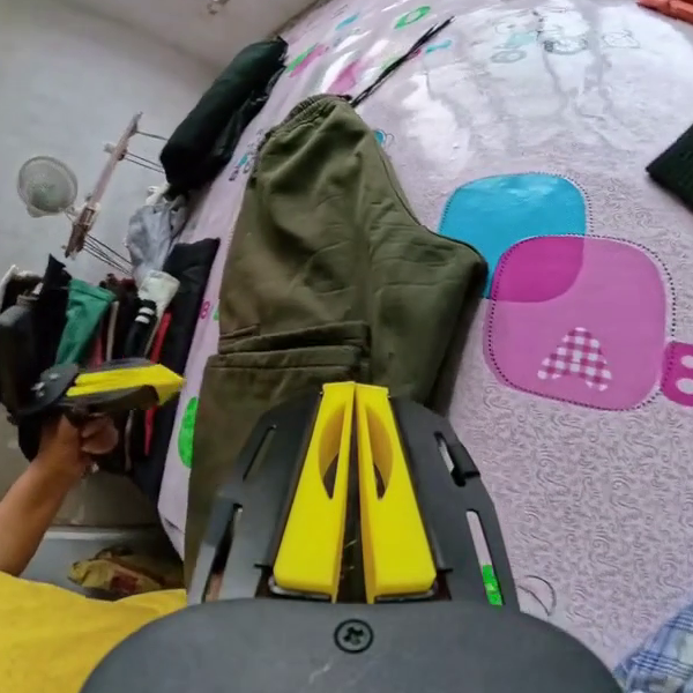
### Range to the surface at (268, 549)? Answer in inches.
2.3 in.

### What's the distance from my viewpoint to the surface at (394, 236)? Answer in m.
0.307 m.

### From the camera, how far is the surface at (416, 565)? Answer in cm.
5.7 cm.

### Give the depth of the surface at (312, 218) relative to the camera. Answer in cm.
42.1 cm.

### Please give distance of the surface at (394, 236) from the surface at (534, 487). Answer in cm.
25.6 cm.

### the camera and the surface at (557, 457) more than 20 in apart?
No.

